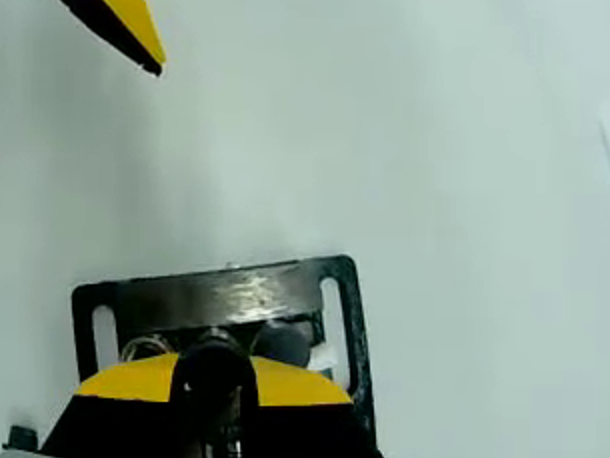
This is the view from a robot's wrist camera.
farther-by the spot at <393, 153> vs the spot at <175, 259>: 3.8 centimeters
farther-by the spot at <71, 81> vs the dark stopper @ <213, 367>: 8.1 centimeters
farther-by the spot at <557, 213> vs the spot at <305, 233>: 4.3 centimeters
